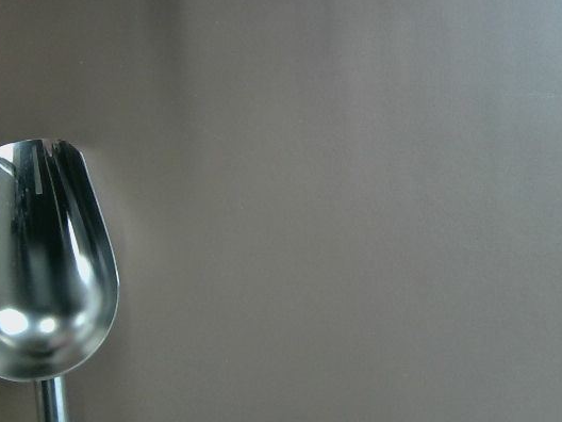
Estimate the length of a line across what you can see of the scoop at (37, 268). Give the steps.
Physical size ≈ 14.7 cm
Edge pixels: (28, 380), (48, 140)
Size in the image = √((48 − 28)² + (380 − 140)²) = 241 px
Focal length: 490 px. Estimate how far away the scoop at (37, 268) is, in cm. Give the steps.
Depth = focal length × physical size / size in the image = 490 × 14.7 / 241 = 29.9 cm
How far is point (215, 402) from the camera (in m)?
0.354
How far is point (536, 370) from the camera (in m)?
0.388
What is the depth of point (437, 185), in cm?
37.1
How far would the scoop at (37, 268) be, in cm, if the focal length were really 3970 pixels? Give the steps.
Depth = focal length × physical size / size in the image = 3970 × 14.7 / 241 = 242.2 cm
